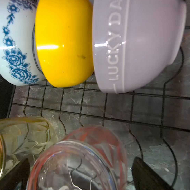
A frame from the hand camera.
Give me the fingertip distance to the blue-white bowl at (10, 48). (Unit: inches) 5.2 inches
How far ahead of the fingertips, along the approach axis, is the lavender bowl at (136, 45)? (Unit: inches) 1.2 inches
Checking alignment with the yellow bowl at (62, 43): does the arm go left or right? left
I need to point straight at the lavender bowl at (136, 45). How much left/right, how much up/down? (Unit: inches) right 1.7 inches, up 3.2 inches
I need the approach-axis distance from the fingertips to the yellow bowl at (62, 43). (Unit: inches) 2.4 inches
